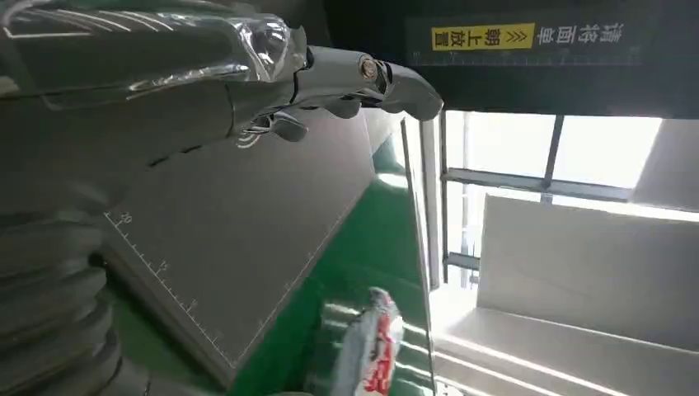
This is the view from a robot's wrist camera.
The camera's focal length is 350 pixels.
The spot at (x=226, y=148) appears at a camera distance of 29 centimetres.
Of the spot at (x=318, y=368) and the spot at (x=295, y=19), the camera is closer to the spot at (x=295, y=19).
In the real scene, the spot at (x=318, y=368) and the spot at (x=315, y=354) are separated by 3 centimetres, point to point.
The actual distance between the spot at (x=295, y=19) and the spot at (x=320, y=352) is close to 42 centimetres.
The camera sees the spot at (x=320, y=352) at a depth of 50 centimetres.
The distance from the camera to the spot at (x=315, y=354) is 48 centimetres.
